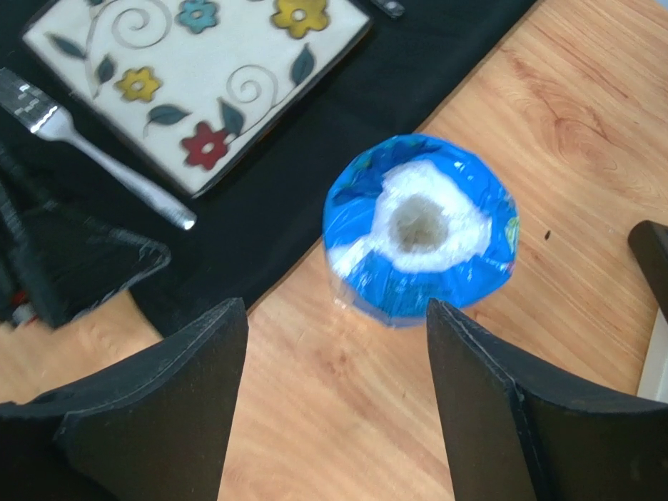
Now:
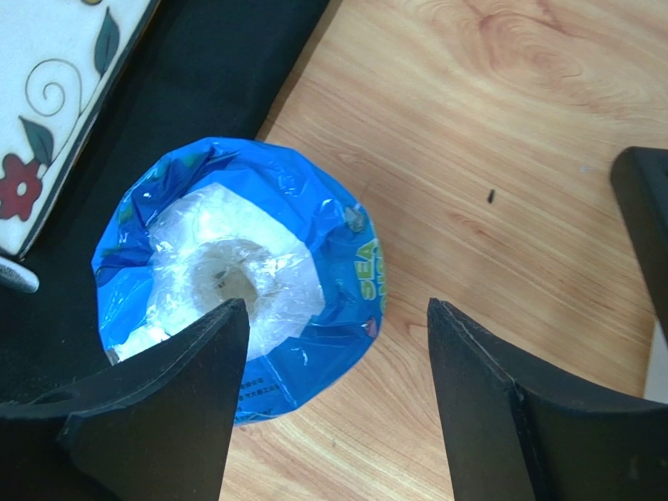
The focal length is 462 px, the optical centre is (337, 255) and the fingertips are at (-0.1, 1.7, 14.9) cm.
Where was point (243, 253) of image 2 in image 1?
[437, 206]
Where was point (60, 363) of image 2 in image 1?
[203, 285]
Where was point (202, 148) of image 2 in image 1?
[418, 138]
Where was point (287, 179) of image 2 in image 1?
[471, 169]
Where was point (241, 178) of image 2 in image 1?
[443, 161]
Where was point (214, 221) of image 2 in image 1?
[422, 182]
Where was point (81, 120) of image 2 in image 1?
[274, 110]
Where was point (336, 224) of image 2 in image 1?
[499, 202]
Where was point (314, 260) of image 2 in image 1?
[483, 219]
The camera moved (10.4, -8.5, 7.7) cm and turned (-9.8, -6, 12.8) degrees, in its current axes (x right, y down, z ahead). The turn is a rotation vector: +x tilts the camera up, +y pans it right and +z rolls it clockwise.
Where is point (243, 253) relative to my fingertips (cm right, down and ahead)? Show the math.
Same point in image 1: (437, 206)
Lens distortion: small
With the camera's turn undone = (437, 206) rotated by (9.8, 6, -12.8) degrees = (470, 93)
Shift in x = 470 - 243 = 227 px
Pixels from centre = 470 - 337 = 133 px
Depth = (focal length * move right - pixels from centre * move ahead) / shift = (462 * 10.4 - 133 * 7.7) / 227 = (4804.8 - 1024.1) / 227 = 3780.7 / 227 = 16.7 cm
Right of the camera = (x - centre x) * depth / focal length = (243 - 337) * 16.7 / 462 = -3.4 cm
Down from the camera = (y - centre y) * depth / focal length = (253 - 255) * 16.7 / 462 = -0.1 cm
From the fingertips = (right, down, depth) - fingertips = (-3.4, -0.1, 16.7) - (-0.1, 1.7, 14.9) = (-3.3, -1.8, 1.8) cm
Between the fingers? no
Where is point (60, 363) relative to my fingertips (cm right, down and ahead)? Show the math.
Same point in image 1: (203, 285)
Lens distortion: small
With the camera's turn undone = (203, 285) rotated by (9.8, 6, -12.8) degrees = (255, 230)
Shift in x = 255 - 60 = 195 px
Pixels from centre = 255 - 337 = -82 px
Depth = (focal length * move right - pixels from centre * move ahead) / shift = (462 * 10.4 - (-82) * 7.7) / 195 = (4804.8 - (-631.4)) / 195 = 5436.2 / 195 = 27.9 cm
Right of the camera ≈ -17.0 cm
Down from the camera ≈ 6.6 cm
From the fingertips = (right, down, depth) - fingertips = (-17.0, 6.6, 27.9) - (-0.1, 1.7, 14.9) = (-16.9, 4.9, 13.0) cm
Between the fingers? no
